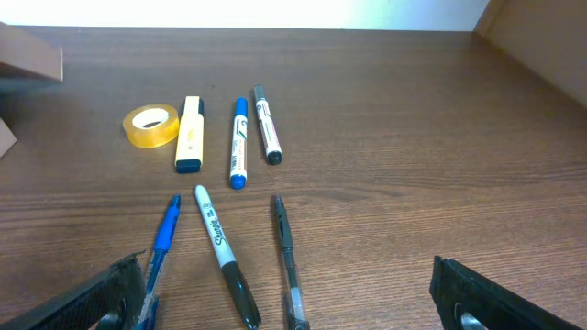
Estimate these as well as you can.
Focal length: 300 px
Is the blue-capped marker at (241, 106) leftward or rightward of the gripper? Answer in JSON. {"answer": "left"}
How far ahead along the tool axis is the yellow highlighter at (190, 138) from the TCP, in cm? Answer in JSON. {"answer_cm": 22.0}
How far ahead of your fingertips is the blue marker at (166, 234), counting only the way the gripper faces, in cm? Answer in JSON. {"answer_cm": 12.2}
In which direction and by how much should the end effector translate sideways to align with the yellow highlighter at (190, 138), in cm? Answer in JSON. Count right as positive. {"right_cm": -10.6}
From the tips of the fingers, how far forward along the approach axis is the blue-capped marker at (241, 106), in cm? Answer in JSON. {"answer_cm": 28.3}
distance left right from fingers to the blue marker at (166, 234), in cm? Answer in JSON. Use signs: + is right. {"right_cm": -10.1}
